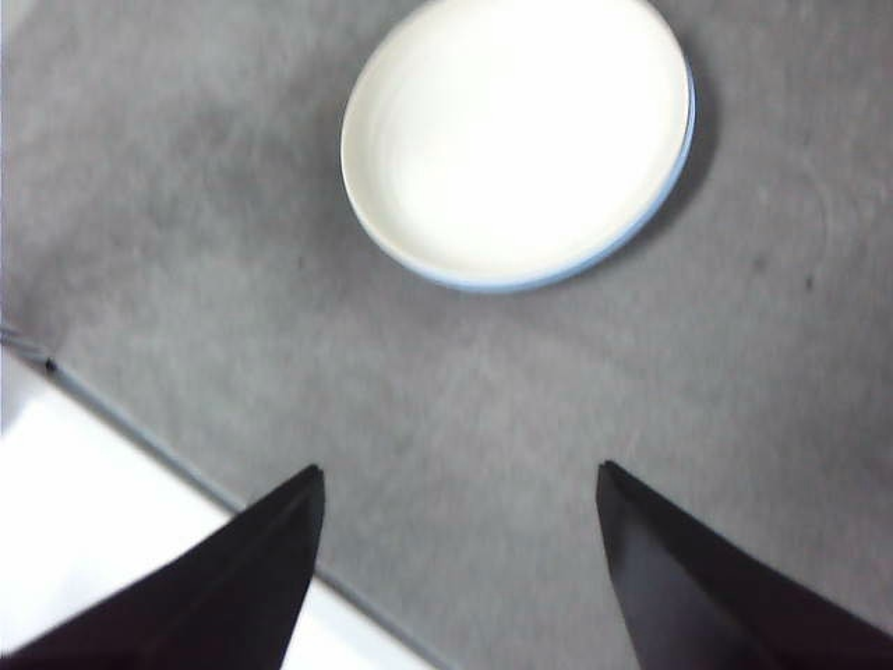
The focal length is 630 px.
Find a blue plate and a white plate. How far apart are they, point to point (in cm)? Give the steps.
Blue plate: at (667, 190), depth ≈ 32.3 cm
White plate: at (516, 131), depth ≈ 38.6 cm
Gap in the image plane ≈ 8.7 cm
Depth gap = 38.6 - 32.3 = 6.3 cm
Straight-line distance = √(gap in the image plane² + depth gap²) = √(8.7² + 6.3²) = 10.7 cm
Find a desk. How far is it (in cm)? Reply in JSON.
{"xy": [462, 404], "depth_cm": 35.3}
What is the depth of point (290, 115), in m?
0.468
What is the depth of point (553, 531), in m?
0.315
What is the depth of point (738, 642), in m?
0.071
